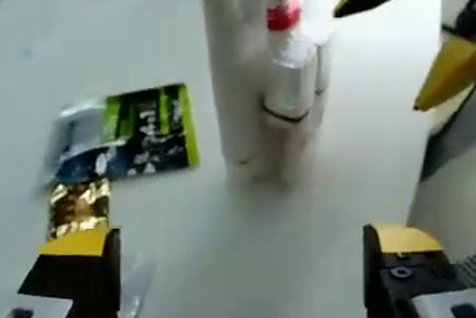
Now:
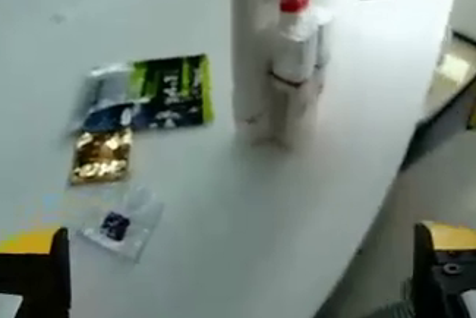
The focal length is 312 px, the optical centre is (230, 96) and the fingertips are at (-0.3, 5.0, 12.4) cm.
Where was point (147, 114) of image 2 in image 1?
[124, 159]
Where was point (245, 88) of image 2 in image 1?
[233, 124]
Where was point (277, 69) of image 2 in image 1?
[271, 104]
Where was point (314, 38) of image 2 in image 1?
[311, 63]
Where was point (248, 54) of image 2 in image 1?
[233, 85]
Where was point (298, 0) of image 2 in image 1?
[287, 15]
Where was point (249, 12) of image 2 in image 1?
[230, 34]
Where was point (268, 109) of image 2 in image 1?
[263, 148]
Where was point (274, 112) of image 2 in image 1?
[270, 151]
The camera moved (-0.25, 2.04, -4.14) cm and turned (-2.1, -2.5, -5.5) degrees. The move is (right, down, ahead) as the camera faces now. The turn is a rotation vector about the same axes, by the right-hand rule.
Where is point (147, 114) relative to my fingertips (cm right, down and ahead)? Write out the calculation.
Same point in image 1: (124, 159)
Lens distortion: too large to triangulate
Depth ≈ 32.3 cm
Right of the camera ≈ -8.8 cm
Down from the camera ≈ 1.9 cm
Offset = (right, down, depth) − fingertips = (-8.8, 1.9, 32.3) − (-0.3, 5.0, 12.4) = (-8.5, -3.1, 19.9) cm
If I closed now, would that point be between the fingertips? no
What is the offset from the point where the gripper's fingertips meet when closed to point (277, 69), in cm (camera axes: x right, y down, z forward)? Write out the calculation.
Same point in image 1: (271, 104)
Lens distortion: small
Corrected for the turn = (271, 104) rotated by (2.1, 2.5, 5.5) degrees = (284, 97)
Shift in y = 97 − 69 = 28 px
Pixels from centre = 97 − 96 = 1 px
Depth = (focal length × move down − pixels from centre × move ahead) ÷ shift = (312 × 2.04 − 1 × (-4.14)) ÷ 28 = (636.48 − (-4.14)) ÷ 28 = 640.62 ÷ 28 = 22.9 cm
Right of the camera = (x − centre x) × depth ÷ focal length = (277 − 230) × 22.9 ÷ 312 = 3.4 cm
Down from the camera = (y − centre y) × depth ÷ focal length = (69 − 96) × 22.9 ÷ 312 = -2.0 cm
Offset = (right, down, depth) − fingertips = (3.4, -2.0, 22.9) − (-0.3, 5.0, 12.4) = (3.7, -7.0, 10.5) cm
If I closed now, would that point be between the fingertips? no
